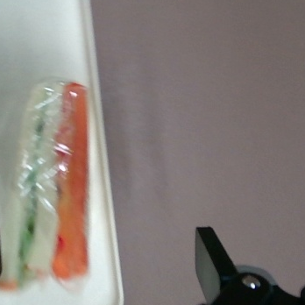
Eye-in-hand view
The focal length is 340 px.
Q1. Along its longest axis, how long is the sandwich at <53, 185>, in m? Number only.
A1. 0.151

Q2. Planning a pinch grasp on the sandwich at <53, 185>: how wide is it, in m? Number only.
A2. 0.055

